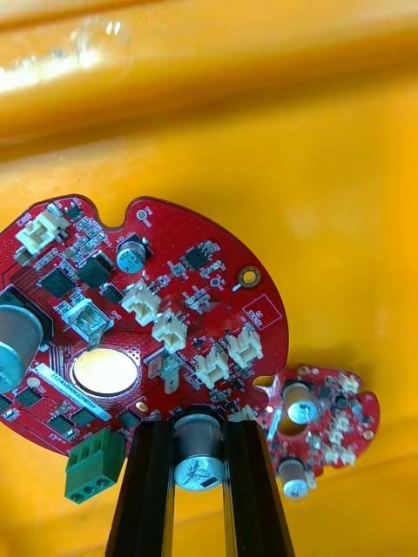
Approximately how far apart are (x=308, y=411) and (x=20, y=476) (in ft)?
0.588

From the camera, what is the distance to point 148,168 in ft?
0.483

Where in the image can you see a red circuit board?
[148, 313]

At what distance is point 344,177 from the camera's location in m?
0.162

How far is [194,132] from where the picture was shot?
14.4cm

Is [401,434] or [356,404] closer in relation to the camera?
[356,404]

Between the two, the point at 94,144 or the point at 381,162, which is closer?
the point at 94,144

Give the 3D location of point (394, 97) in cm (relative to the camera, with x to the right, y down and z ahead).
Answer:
(8.6, -7.7, 15.0)

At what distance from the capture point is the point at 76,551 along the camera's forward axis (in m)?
0.244

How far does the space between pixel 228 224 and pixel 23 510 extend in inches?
9.00

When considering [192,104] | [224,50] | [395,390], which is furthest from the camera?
[395,390]

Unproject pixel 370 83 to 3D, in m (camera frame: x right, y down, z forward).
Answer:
(0.073, -0.080, 0.146)

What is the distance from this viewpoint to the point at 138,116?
13.8 cm

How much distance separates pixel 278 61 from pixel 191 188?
7.4 cm

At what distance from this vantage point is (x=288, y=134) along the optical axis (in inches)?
5.91

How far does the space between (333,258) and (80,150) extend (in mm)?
132

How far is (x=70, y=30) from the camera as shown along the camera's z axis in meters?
0.073

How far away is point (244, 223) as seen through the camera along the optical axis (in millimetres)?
163
